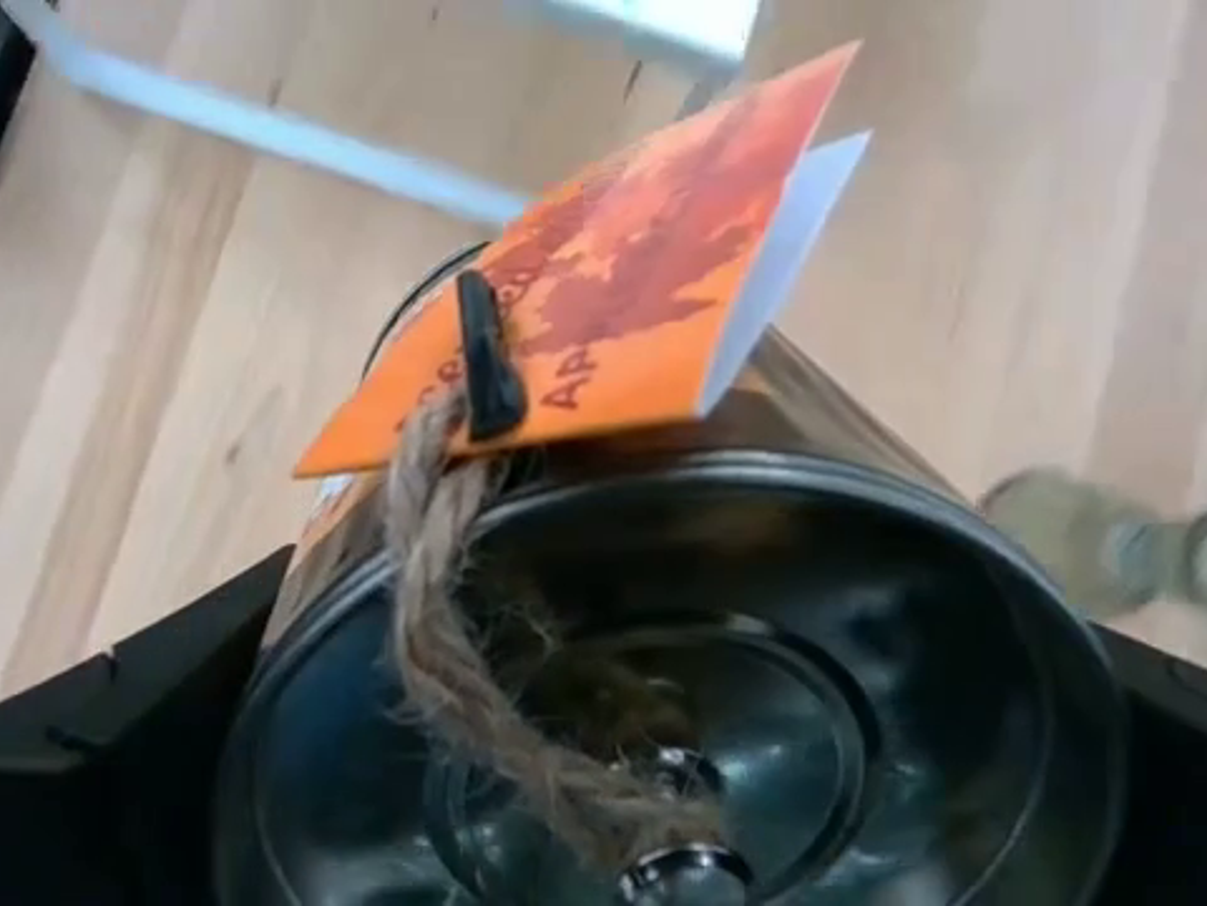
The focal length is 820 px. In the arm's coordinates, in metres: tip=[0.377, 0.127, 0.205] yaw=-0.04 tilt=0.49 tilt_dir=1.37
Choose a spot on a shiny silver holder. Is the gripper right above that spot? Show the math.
Shiny silver holder: at (695, 680)
Where the gripper would land: (617, 588)
Error right in the image ≈ 0.001 m
Error up in the image ≈ -0.007 m
Image right, in the arm's axes = (cos(yaw), sin(yaw)) = (cos(-0.04), sin(-0.04)) = (0.999, -0.040)
Image up, in the arm's axes = (-sin(yaw), cos(yaw)) = (0.040, 0.999)
Move = error right * image right + error up * image up = 0.001 * (0.999, -0.040) + (-0.007) * (0.040, 0.999) = (0.001, -0.007) m
New position = tip + move = (0.377, 0.127) + (0.001, -0.007) = (0.378, 0.120) m
Distance to move = sqrt(0.001^2 + (-0.007)^2) = 0.007 m
Lined up (within 0.02 m)? 0.007 < 0.02, so yes
